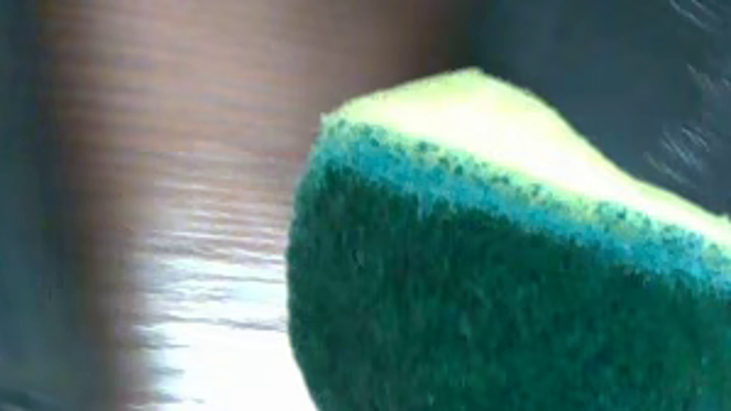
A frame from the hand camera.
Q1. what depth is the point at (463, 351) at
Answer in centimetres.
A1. Approximately 6.5 cm.

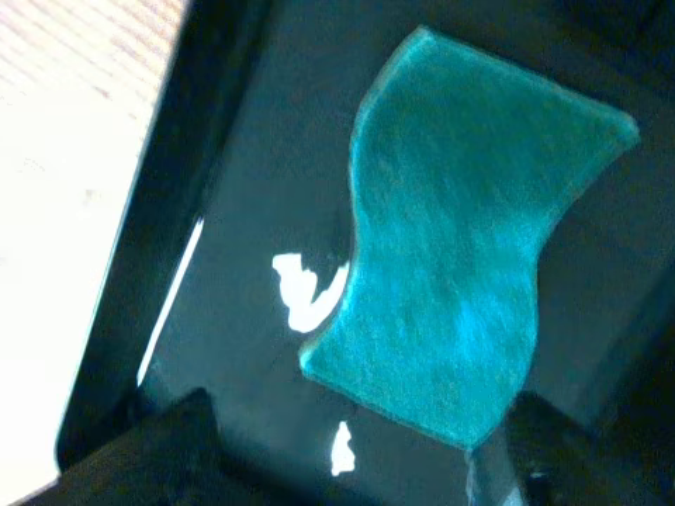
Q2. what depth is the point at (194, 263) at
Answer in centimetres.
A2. Approximately 17.9 cm.

